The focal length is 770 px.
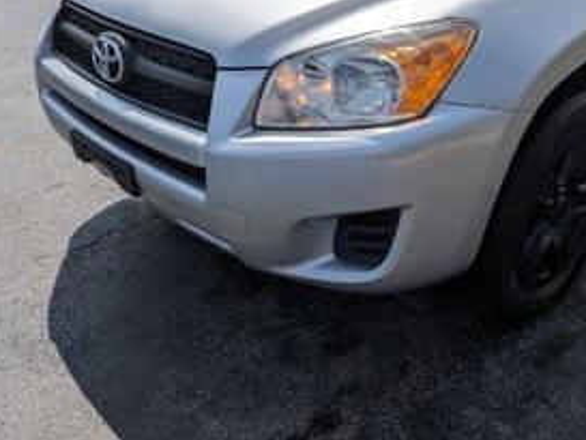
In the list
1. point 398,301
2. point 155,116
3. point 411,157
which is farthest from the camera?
point 398,301

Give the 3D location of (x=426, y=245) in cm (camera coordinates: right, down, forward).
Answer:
(34, 6, 196)

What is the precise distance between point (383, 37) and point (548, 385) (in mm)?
1157

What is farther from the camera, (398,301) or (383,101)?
(398,301)

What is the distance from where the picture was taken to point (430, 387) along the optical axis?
229 centimetres

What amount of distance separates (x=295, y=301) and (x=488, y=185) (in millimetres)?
948

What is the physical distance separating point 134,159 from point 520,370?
1.30 meters

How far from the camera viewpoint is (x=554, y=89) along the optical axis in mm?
2047

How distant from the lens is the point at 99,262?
3001 mm

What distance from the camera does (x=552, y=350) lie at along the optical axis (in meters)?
2.39

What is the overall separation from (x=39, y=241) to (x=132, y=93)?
1.17 meters

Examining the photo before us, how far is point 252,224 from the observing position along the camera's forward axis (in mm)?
1948

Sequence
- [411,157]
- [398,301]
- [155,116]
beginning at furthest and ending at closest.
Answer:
1. [398,301]
2. [155,116]
3. [411,157]

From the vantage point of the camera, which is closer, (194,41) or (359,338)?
(194,41)

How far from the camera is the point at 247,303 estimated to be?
2.70 m

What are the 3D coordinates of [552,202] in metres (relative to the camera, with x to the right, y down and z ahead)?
(0.80, -0.05, 2.31)

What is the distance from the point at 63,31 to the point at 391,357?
5.11 feet

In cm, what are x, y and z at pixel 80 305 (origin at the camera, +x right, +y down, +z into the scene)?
(-72, 28, 278)

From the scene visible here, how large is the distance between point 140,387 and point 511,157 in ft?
4.20

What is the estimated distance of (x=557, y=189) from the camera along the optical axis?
90.7 inches

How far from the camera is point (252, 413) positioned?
2.27 metres

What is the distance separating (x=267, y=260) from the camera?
6.69 ft

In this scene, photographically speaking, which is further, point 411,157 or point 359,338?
point 359,338
